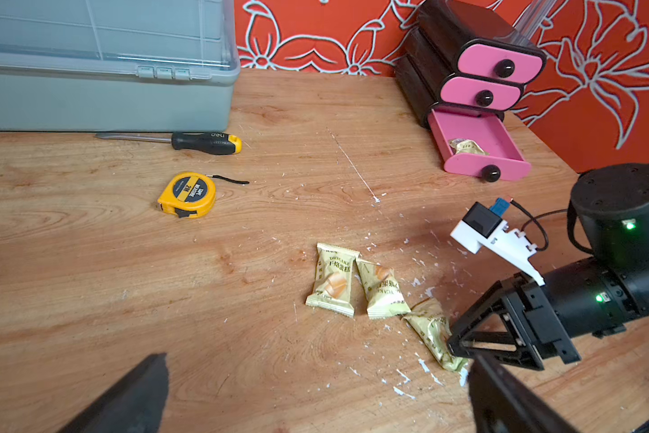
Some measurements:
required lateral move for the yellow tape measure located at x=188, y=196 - left
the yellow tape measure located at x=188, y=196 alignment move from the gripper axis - left: 6.0 inches; down: 3.1 inches
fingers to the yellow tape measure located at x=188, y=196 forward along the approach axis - 10.6 inches
